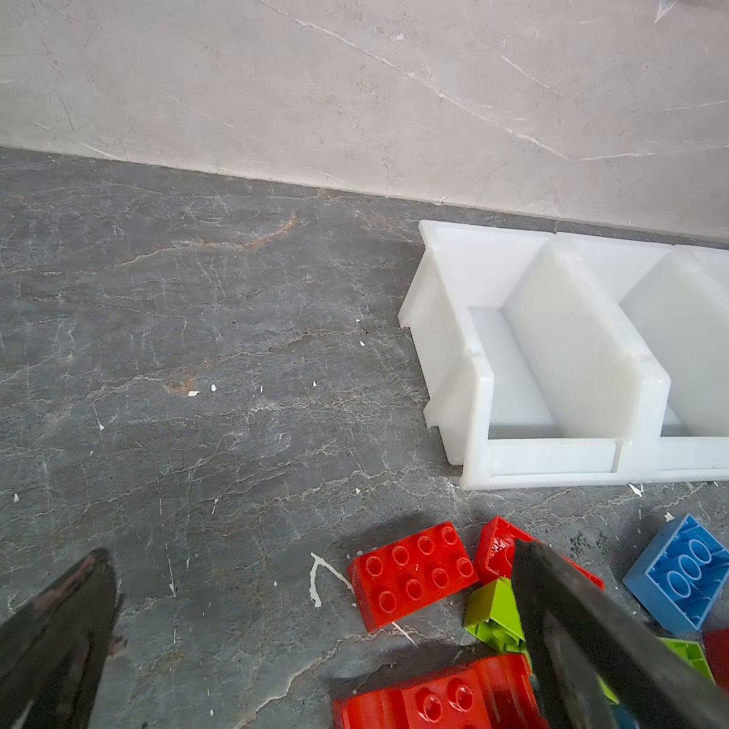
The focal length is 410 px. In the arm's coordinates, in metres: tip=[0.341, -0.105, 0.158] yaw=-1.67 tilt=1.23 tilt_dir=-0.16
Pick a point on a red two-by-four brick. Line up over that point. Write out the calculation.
Red two-by-four brick: at (411, 573)
Spot straight below the gripper: (269, 675)
Offset right in the image ≈ 0.071 m
Offset up in the image ≈ 0.038 m
Image right, in the arm's axes = (cos(yaw), sin(yaw)) = (cos(-1.67), sin(-1.67)) = (-0.099, -0.995)
Image up, in the arm's axes = (-sin(yaw), cos(yaw)) = (0.995, -0.099)
Move = offset right × image right + offset up × image up = 0.071 × (-0.099, -0.995) + 0.038 × (0.995, -0.099) = (0.031, -0.074) m
Target = tip + move = (0.341, -0.105) + (0.031, -0.074) = (0.372, -0.179) m
Length of the move = √(0.031² + (-0.074)²) = 0.080 m
Lined up before moving (within 0.02 m)? 0.080 ≥ 0.02, so no
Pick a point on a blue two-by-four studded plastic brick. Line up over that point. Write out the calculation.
Blue two-by-four studded plastic brick: at (678, 575)
Spot straight below the gripper: (269, 675)
Offset right in the image ≈ 0.237 m
Offset up in the image ≈ 0.044 m
Image right, in the arm's axes = (cos(yaw), sin(yaw)) = (cos(-1.67), sin(-1.67)) = (-0.099, -0.995)
Image up, in the arm's axes = (-sin(yaw), cos(yaw)) = (0.995, -0.099)
Move = offset right × image right + offset up × image up = 0.237 × (-0.099, -0.995) + 0.044 × (0.995, -0.099) = (0.020, -0.240) m
Target = tip + move = (0.341, -0.105) + (0.020, -0.240) = (0.361, -0.345) m
Length of the move = √(0.020² + (-0.240)²) = 0.241 m
Lined up before moving (within 0.02 m)? 0.241 ≥ 0.02, so no
